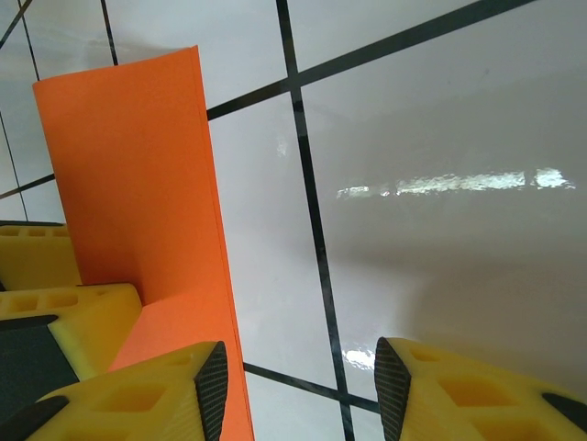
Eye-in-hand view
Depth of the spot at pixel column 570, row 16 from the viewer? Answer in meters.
0.065 meters

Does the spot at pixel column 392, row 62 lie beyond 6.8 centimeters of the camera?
yes

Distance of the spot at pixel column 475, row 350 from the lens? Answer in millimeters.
88 millimeters

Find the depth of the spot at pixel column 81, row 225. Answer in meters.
0.166 meters

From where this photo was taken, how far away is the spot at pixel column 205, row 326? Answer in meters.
0.156 meters

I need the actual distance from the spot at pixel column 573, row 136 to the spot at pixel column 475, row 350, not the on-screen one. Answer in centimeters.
5.2 centimeters

